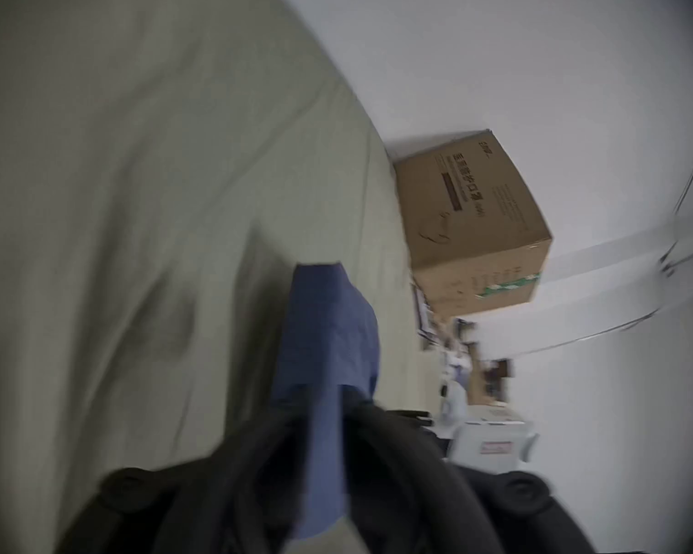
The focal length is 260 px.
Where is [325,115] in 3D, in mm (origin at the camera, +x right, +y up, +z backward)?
(-33, 279, -393)

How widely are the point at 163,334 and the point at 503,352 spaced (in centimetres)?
341.2

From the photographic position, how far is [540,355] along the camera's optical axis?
255.4 cm

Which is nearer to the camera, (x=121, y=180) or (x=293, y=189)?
(x=121, y=180)

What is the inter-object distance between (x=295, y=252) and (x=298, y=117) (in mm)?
197

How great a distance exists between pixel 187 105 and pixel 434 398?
841mm

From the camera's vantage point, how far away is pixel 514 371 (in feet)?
8.66

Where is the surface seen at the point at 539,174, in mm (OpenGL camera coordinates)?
(1072, 555, -1106)

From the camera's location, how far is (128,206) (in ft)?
0.32

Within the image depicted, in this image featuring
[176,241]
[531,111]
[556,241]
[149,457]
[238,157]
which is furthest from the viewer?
[556,241]

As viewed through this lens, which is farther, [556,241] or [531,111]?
[556,241]

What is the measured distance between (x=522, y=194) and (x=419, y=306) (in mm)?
554

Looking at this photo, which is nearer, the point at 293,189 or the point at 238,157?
the point at 238,157

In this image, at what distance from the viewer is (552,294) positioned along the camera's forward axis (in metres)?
2.27

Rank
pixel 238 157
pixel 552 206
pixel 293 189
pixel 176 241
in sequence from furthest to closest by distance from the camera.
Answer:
pixel 552 206 → pixel 293 189 → pixel 238 157 → pixel 176 241

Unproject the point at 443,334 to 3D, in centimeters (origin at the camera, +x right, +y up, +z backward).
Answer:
(49.7, -29.2, -125.6)

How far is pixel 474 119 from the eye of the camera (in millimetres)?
902

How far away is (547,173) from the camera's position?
3.565 ft

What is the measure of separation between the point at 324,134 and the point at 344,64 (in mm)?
648

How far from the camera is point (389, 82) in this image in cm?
79.4

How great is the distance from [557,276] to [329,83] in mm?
2567

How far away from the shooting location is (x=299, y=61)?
0.35 meters

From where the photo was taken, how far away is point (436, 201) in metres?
0.92
